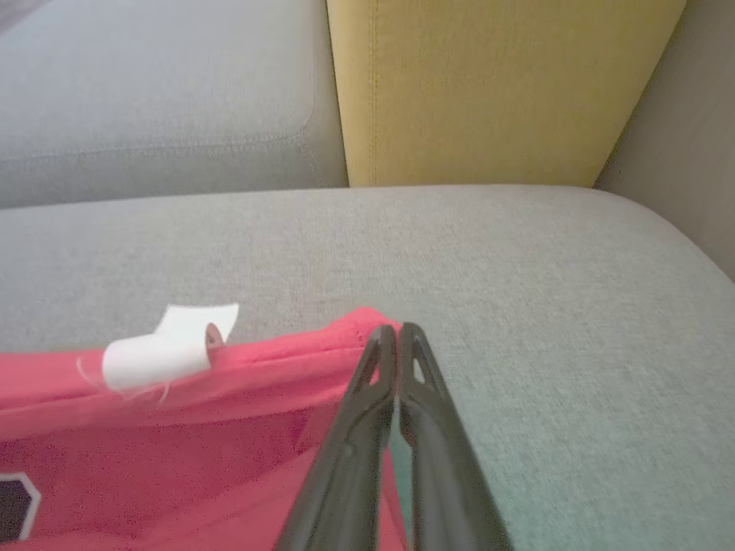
<question>420mm — is point <610, 378> closer than that to the camera? Answer yes or no.</question>
<answer>yes</answer>
<question>Tell me the distance from the viewpoint to point <200, 155>. Report lengths in millimetres. Just the number.</question>
<answer>437</answer>
<question>Given point <566, 511> and point <151, 89>, return the one closer to the camera.</question>
<answer>point <566, 511></answer>
<question>Compute the depth of point <672, 149> in camera coordinates. Report lengths in millimetres. Just the number.</question>
<answer>367</answer>
<question>If I drew a straight line from point <566, 511> to point <610, 378>, how long would it be, in millimetres? Just the number.</question>
<answer>78</answer>
<question>Is point <625, 399> nearer than 100mm to the camera or not? Answer yes or no.</question>
<answer>no</answer>
<question>Taking 170mm as the threshold, is point <252, 314> beyond it from the camera? Answer yes or no.</question>
<answer>yes</answer>
